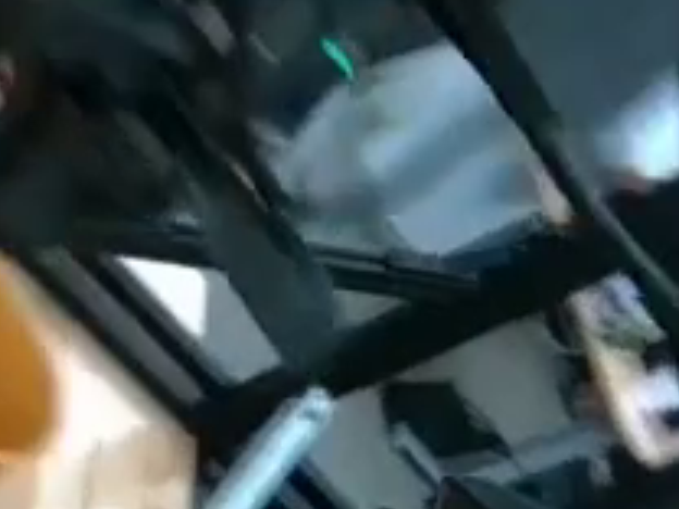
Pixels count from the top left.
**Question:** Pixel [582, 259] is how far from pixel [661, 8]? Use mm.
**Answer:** 464 millimeters.

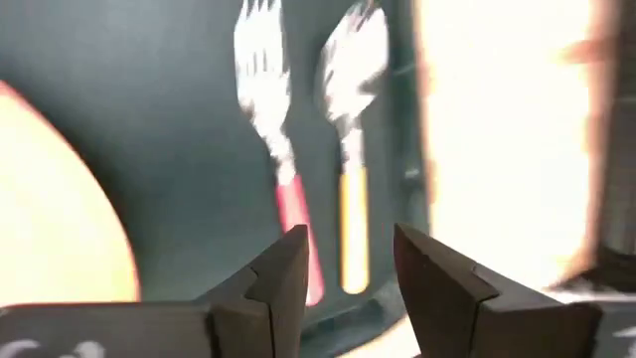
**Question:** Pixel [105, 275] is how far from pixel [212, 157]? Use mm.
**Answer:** 82 millimeters.

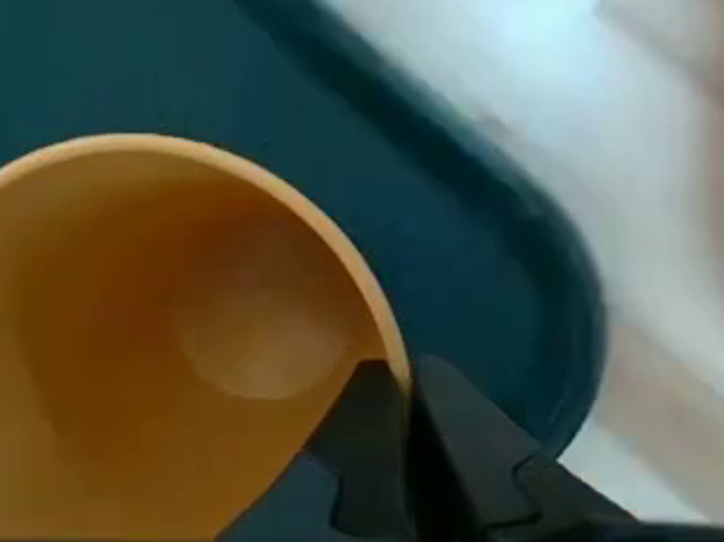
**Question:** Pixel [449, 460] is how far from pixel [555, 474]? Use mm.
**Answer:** 10 millimeters.

